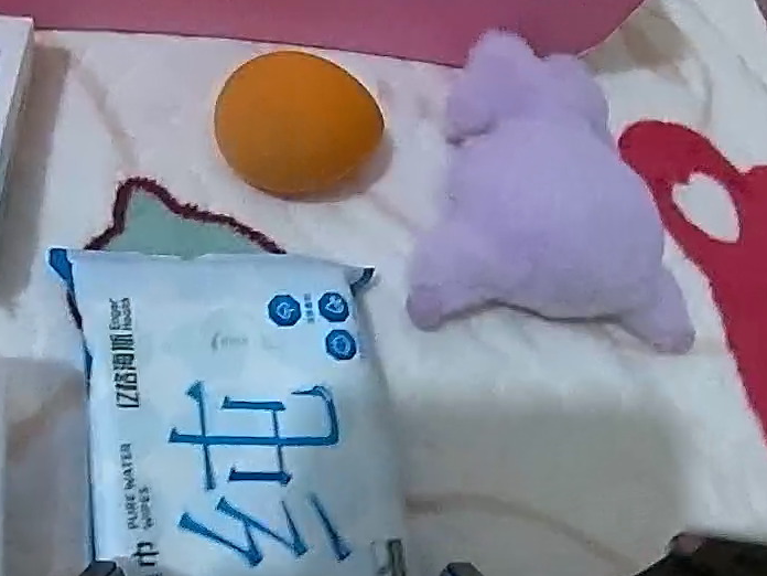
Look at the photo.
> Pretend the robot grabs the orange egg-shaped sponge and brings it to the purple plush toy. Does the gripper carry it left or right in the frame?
right
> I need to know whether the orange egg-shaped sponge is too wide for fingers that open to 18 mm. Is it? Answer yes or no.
yes
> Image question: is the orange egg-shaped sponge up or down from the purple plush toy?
up
